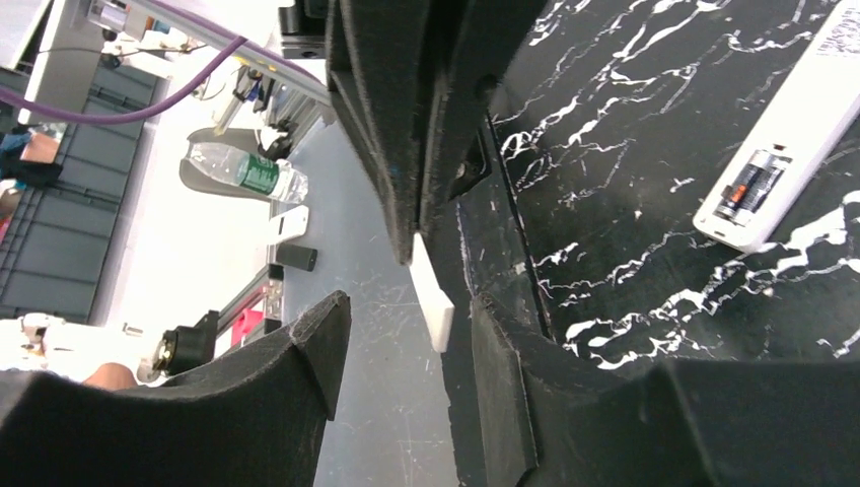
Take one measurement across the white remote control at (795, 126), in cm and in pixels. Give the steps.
Actual size ≈ 4.1 cm
Edges: (767, 107), (830, 150)
Apparent size = sqrt((830 - 767)^2 + (150 - 107)^2) = 76 px
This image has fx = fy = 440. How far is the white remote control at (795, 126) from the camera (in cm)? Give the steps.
Distance = focal length * actual size / apparent size = 440 * 4.1 / 76 = 23.7 cm
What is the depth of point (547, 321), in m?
0.36
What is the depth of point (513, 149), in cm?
44.1
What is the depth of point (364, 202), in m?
0.64
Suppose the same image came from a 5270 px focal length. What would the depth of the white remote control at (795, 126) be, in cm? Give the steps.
Distance = focal length * actual size / apparent size = 5270 * 4.1 / 76 = 284.3 cm
